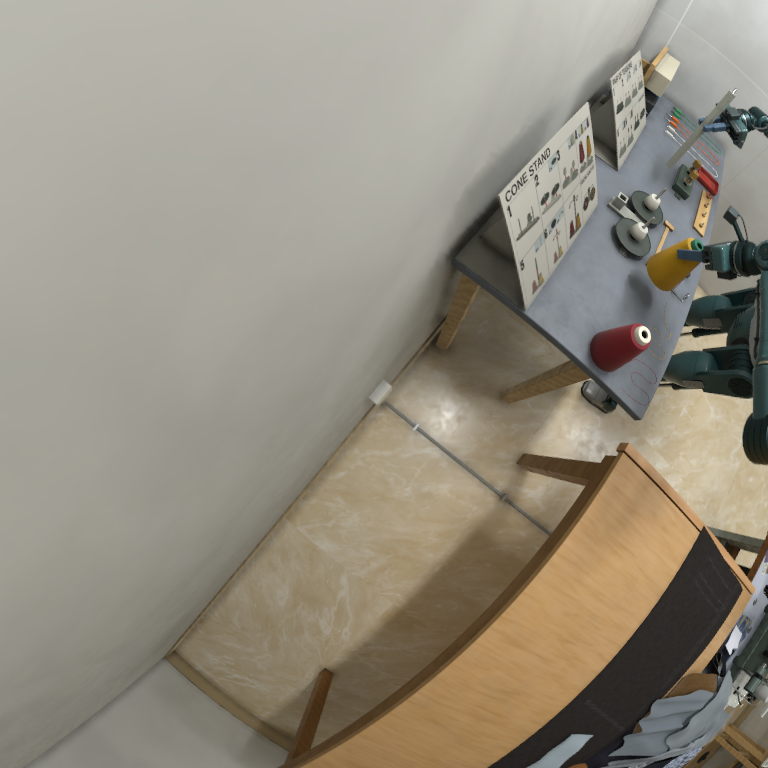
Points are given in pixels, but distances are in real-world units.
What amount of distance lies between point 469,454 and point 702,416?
4.713 feet

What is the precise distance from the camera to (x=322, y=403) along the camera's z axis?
0.711 m

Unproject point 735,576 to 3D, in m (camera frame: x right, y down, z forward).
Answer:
(1.092, 0.598, 0.585)

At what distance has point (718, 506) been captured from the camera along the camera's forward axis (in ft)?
4.386

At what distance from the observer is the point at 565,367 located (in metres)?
0.883

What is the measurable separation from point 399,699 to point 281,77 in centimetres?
112.2

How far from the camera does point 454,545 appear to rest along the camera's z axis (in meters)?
1.418

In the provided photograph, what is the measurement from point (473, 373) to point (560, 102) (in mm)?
1133

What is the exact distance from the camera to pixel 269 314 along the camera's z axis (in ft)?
1.023

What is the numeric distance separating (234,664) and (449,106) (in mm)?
2256

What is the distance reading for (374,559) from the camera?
4.675 ft

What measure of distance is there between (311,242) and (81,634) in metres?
0.663

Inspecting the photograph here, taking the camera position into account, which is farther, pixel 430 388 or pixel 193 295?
pixel 430 388

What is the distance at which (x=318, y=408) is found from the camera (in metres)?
0.711

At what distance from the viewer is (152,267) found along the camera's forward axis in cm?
16.2

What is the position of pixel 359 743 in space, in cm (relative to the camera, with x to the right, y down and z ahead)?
(-6.5, 95.4, 59.1)

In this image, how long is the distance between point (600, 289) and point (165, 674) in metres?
2.485

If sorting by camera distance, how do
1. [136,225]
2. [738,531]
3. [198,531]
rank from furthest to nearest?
[738,531], [198,531], [136,225]

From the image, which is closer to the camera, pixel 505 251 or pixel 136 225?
pixel 136 225

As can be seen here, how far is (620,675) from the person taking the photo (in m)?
0.577

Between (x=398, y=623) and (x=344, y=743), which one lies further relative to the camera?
(x=398, y=623)

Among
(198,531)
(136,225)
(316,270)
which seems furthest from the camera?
(198,531)

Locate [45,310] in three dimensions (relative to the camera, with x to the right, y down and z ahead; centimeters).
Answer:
(-16.2, -3.5, 11.2)
